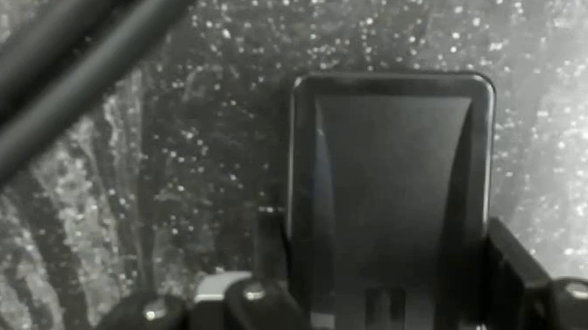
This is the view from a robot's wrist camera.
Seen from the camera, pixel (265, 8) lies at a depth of one hundred seventy-five millimetres.
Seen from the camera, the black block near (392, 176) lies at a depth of one hundred fifty-four millimetres.
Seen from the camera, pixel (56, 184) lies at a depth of one hundred seventy-six millimetres.
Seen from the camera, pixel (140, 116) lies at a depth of one hundred seventy-five millimetres.
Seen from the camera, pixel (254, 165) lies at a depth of one hundred seventy-nine millimetres.
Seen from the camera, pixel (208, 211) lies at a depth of one hundred seventy-nine millimetres.
